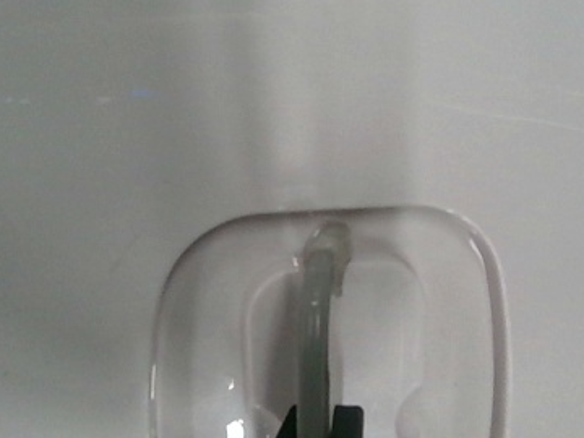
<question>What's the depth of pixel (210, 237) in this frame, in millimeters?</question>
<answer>149 mm</answer>
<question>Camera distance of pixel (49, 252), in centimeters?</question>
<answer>14.4 cm</answer>
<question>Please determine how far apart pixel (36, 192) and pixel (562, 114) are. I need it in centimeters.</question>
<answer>12.2 cm</answer>
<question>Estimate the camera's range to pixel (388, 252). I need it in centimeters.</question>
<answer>15.2 cm</answer>
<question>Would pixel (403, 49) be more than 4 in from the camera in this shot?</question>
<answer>Yes</answer>
